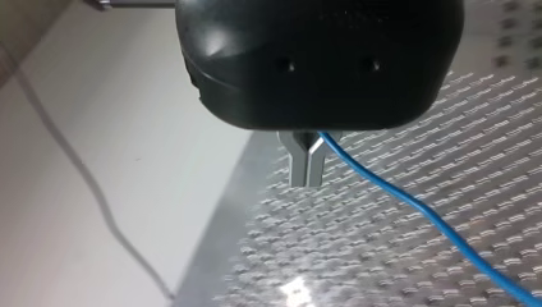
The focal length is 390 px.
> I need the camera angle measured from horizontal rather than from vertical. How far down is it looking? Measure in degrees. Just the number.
49
